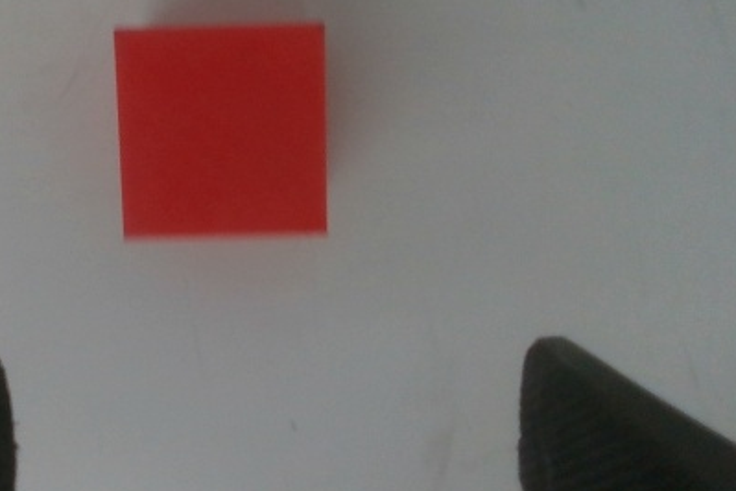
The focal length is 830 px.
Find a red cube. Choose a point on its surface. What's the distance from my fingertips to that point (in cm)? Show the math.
Where the fingertips would meet: pixel (282, 404), depth ≈ 11.9 cm
Red cube: pixel (224, 130), depth ≈ 18.7 cm
Ahead = object depth - fingertip depth = 18.7 - 11.9 = 6.8 cm
Right of the fingertips ≈ -1.1 cm
Down from the fingertips ≈ -4.5 cm
Straight-line distance = sqrt(ahead^2 + right^2 + down^2) = sqrt(6.8^2 + (-1.1)^2 + (-4.5)^2) = 8.2 cm
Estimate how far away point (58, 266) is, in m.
0.247
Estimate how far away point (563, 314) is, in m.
0.250
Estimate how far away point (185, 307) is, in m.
0.249
